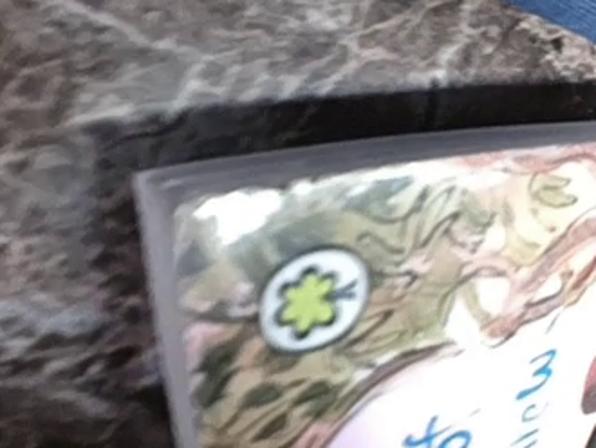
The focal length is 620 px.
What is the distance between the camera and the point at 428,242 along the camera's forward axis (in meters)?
0.074

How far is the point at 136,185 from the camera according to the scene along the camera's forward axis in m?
0.066

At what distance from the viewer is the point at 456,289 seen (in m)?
0.078

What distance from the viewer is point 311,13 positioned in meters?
0.074

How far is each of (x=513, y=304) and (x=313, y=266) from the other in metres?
0.035

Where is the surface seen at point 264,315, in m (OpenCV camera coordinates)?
(-0.004, 0.010, 0.067)

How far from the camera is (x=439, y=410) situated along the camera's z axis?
8.5 cm

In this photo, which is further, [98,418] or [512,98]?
[512,98]

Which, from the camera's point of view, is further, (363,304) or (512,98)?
(512,98)

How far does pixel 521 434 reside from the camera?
0.098 meters

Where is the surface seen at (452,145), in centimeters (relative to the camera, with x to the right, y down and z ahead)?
(2.0, -1.0, 7.7)

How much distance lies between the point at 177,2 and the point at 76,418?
0.167 ft

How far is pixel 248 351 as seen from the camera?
0.221ft

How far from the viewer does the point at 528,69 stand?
0.093 m

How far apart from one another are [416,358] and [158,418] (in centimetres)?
3.5

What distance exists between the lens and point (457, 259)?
7.7cm

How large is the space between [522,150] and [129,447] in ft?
0.210

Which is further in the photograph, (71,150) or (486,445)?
(486,445)

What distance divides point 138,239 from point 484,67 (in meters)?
0.056

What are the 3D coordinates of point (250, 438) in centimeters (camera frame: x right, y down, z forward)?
(-0.6, 2.6, 7.1)
